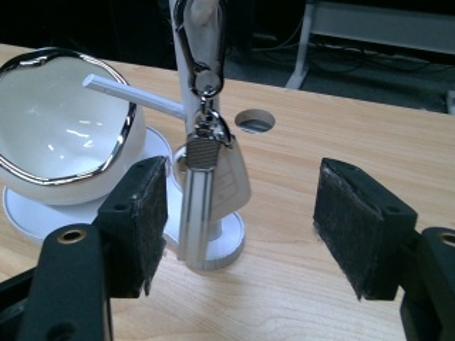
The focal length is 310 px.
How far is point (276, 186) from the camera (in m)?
0.31
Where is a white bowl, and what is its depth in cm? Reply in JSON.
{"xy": [59, 134], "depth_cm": 30.3}
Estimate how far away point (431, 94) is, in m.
1.55
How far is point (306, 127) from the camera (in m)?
0.37
